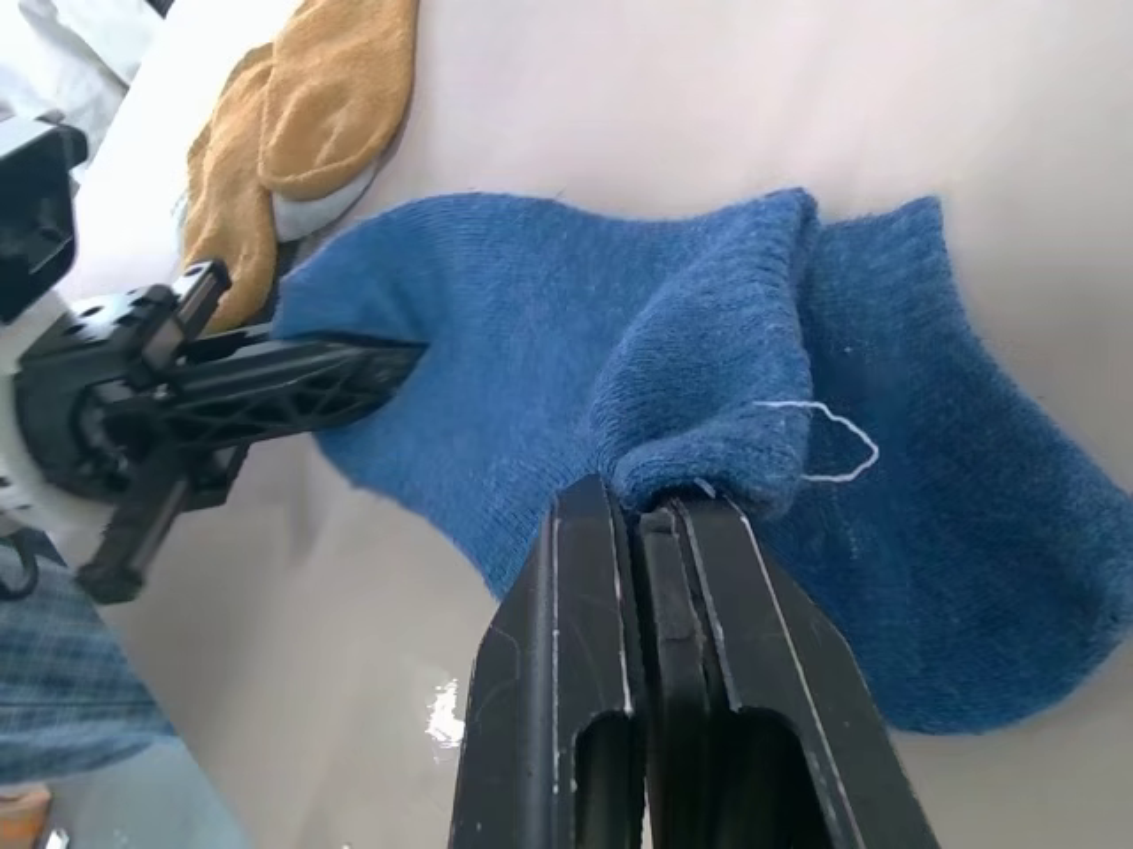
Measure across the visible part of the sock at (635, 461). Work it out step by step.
True size ≈ 17.6 cm
Edges: (331, 461), (1087, 461)
Size in pixels = 1087 - 331 = 756 px
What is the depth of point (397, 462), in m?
0.176
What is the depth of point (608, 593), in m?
0.066
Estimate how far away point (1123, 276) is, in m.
0.115
